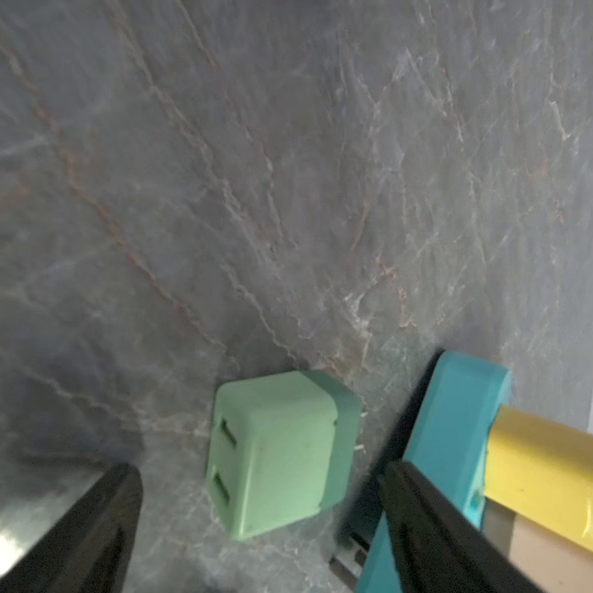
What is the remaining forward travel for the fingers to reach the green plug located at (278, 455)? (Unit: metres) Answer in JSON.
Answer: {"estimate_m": 0.005}
